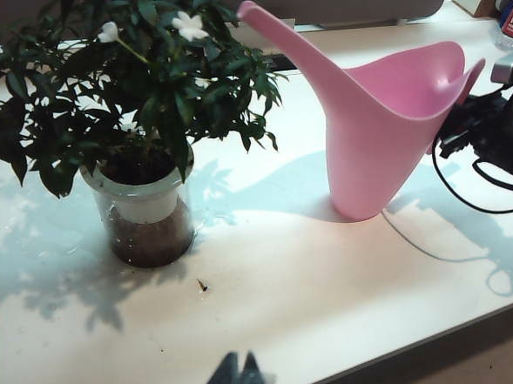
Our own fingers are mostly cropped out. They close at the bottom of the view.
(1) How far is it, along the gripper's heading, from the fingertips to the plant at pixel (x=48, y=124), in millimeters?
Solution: 239 millimeters
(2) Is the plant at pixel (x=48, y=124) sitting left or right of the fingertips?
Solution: left
